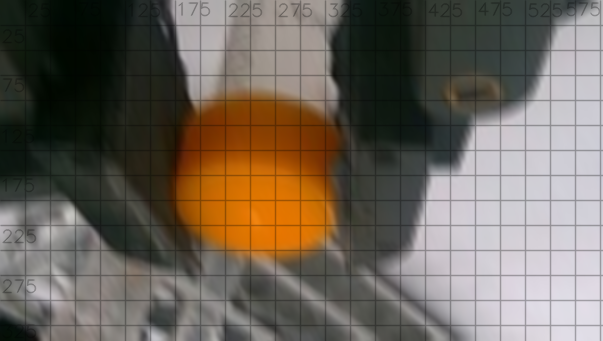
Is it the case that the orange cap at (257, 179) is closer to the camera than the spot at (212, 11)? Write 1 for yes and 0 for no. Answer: 1
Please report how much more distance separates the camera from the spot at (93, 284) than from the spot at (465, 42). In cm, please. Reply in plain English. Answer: 20.1 centimeters, approximately.
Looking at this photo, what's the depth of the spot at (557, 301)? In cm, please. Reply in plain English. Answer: About 35.7 centimeters from the camera.
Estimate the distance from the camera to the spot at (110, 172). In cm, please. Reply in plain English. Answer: Depth: 7.9 centimeters.
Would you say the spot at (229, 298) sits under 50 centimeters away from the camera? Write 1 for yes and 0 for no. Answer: 1
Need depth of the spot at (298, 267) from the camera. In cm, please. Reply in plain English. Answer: Around 33.5 centimeters.
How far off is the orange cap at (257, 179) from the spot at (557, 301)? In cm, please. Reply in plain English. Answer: Looks like 31.4 centimeters.
